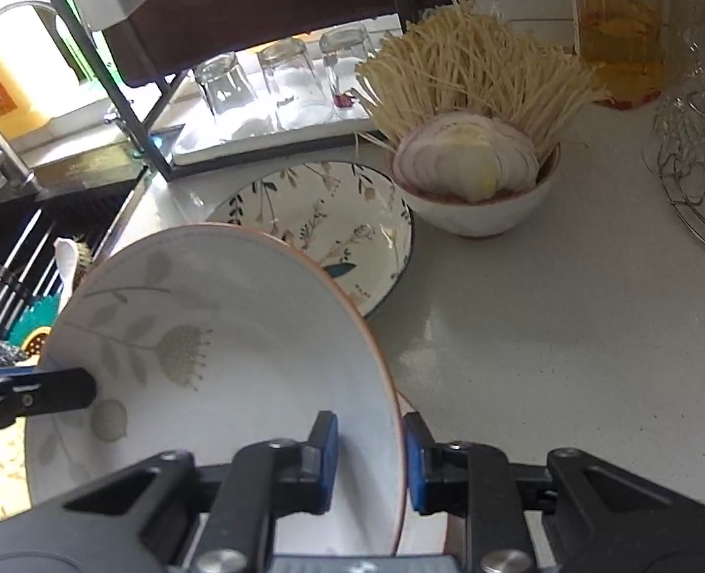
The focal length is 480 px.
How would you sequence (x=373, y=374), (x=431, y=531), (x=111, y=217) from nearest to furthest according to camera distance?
(x=373, y=374), (x=431, y=531), (x=111, y=217)

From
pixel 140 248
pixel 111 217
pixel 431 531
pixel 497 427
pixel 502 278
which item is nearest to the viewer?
pixel 140 248

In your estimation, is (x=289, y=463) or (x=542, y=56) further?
(x=542, y=56)

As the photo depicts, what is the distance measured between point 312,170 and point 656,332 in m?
0.289

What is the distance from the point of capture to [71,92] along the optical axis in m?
0.712

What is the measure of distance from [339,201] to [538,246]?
0.160 meters

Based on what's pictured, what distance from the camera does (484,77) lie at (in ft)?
0.969

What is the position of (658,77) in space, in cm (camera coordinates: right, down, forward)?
(29.2, -20.6, 37.1)

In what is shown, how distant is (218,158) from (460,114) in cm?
29.2

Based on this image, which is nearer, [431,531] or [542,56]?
[431,531]

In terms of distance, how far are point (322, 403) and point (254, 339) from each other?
0.121ft

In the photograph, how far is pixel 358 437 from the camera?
5.53 inches

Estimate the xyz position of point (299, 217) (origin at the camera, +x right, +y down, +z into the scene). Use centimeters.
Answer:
(-4.3, -5.7, 39.5)

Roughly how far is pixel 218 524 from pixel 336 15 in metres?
0.445

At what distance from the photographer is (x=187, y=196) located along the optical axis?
47.6 cm

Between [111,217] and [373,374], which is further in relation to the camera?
[111,217]

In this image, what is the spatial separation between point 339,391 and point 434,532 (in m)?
0.101

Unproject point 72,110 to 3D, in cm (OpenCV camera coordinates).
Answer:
(-46.1, -29.3, 66.9)

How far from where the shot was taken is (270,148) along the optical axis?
0.462m

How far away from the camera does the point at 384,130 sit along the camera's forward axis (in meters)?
0.322

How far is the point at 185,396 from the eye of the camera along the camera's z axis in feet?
0.604

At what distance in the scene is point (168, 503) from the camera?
0.238 ft

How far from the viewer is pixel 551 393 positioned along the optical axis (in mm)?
260
